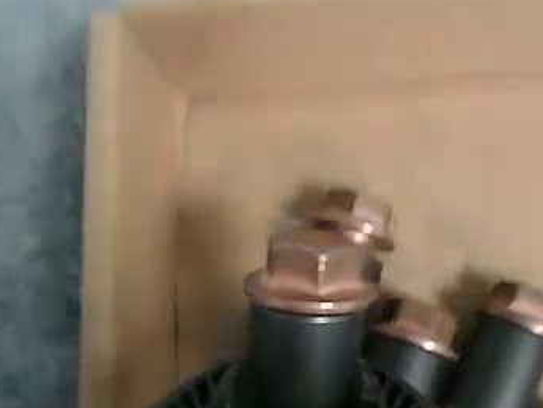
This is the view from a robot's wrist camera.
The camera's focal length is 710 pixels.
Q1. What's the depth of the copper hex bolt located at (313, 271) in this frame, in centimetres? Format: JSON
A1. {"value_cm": 11}

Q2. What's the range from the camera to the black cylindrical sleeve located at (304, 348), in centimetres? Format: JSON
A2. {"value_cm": 11}

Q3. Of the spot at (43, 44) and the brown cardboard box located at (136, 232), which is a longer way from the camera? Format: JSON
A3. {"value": "spot at (43, 44)"}

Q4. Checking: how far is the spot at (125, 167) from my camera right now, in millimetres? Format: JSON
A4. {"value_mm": 146}

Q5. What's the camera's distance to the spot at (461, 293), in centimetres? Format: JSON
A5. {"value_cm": 17}

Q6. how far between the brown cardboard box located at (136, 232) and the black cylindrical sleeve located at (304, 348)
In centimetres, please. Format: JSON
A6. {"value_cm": 5}

